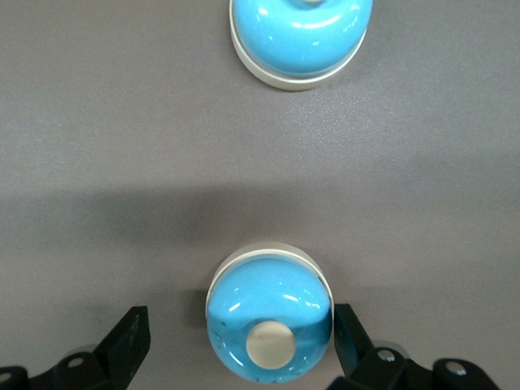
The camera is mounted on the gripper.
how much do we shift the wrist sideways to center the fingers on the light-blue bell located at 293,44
Best guess: 23 mm to the right.
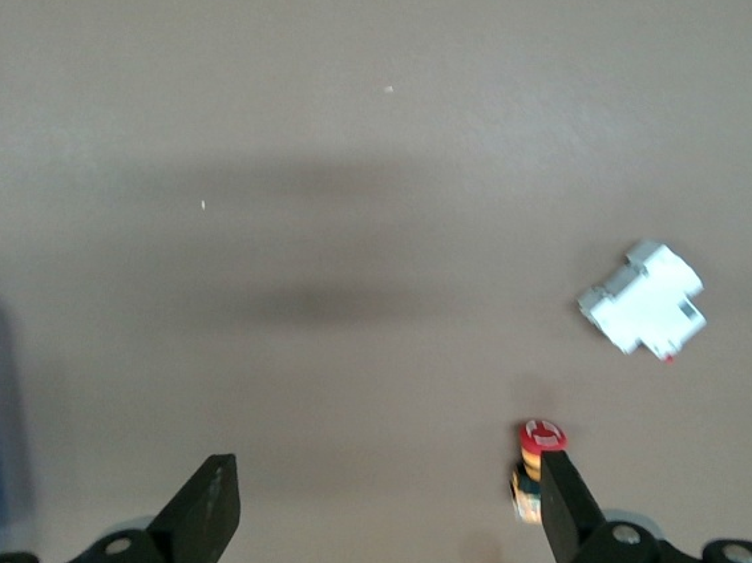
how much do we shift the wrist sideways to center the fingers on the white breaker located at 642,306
Best guess: 175 mm to the right.
